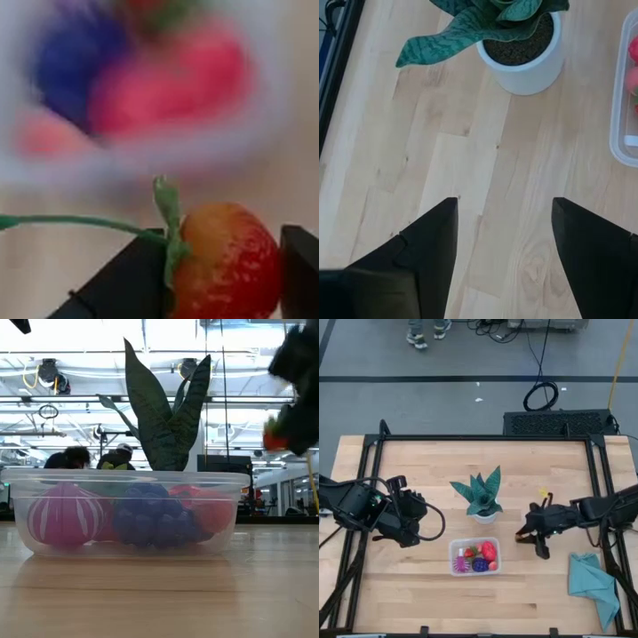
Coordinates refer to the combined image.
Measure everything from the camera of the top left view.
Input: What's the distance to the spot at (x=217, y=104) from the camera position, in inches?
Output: 7.5in
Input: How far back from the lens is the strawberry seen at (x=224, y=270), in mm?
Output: 95mm
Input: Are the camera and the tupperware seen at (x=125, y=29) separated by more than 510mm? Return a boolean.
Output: false
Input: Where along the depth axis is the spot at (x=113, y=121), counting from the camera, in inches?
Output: 7.8in
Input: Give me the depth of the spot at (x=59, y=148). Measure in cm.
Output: 20.3cm
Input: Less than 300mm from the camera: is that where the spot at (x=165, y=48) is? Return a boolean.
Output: true
